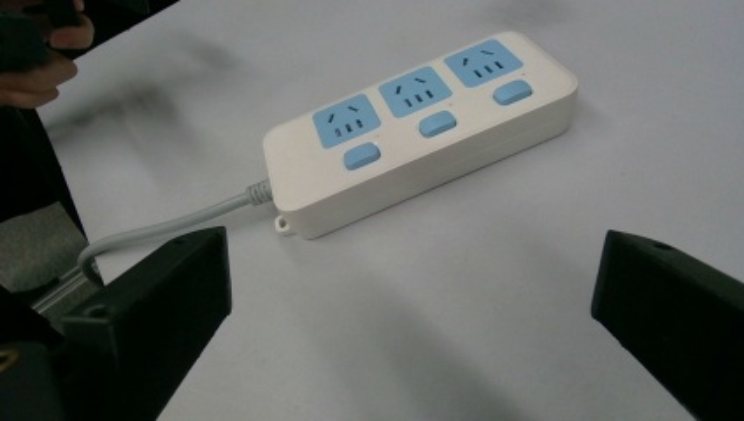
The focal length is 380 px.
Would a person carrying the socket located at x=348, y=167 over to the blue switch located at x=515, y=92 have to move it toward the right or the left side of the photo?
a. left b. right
b
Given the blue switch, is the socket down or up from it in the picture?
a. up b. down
b
